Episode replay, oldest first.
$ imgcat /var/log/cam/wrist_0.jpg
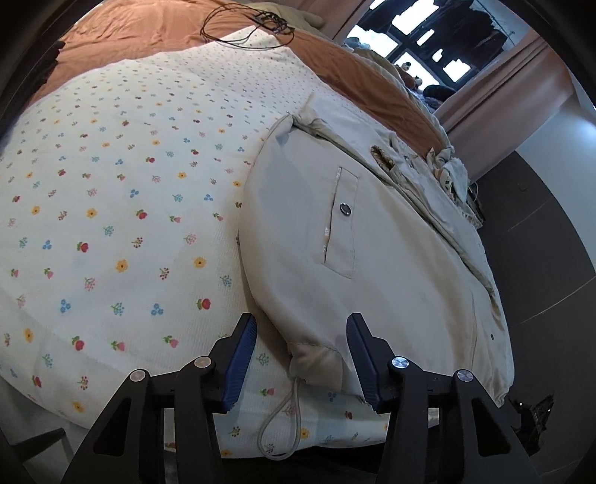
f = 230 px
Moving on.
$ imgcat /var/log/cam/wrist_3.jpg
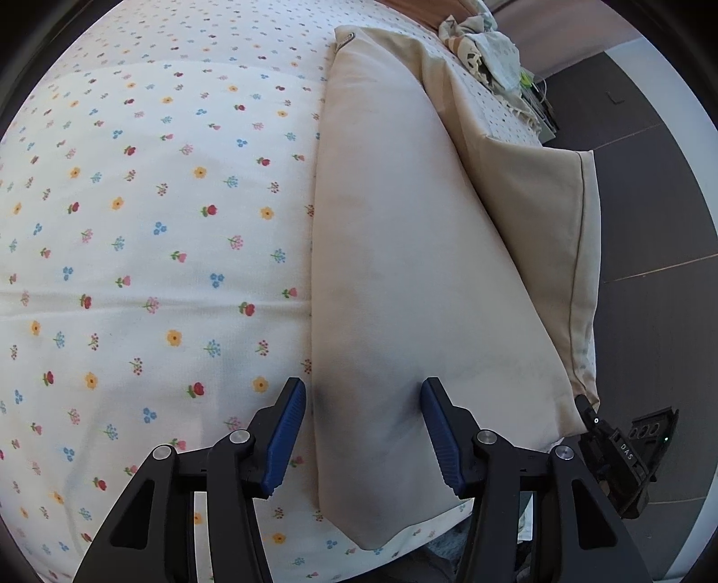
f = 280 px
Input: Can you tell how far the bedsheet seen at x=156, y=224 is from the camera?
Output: about 10.6 cm
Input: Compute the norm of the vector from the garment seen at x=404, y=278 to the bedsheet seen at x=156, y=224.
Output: about 12.8 cm
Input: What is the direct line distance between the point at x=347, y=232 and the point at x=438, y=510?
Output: about 15.2 cm
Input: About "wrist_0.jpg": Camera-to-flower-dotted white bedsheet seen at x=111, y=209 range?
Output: about 10.4 cm
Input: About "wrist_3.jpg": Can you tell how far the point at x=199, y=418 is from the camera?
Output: about 10.5 cm
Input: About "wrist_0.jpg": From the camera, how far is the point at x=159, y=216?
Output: about 12.2 cm
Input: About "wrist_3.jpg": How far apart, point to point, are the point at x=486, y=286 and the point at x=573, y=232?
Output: about 7.1 cm
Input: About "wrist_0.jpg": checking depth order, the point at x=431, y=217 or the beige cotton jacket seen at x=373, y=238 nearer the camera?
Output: the beige cotton jacket seen at x=373, y=238
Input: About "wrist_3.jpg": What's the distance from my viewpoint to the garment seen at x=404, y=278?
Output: about 12.7 cm
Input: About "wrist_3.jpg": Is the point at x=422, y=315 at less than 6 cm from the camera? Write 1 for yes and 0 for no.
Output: 0
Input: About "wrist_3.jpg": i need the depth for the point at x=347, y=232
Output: about 12.6 cm
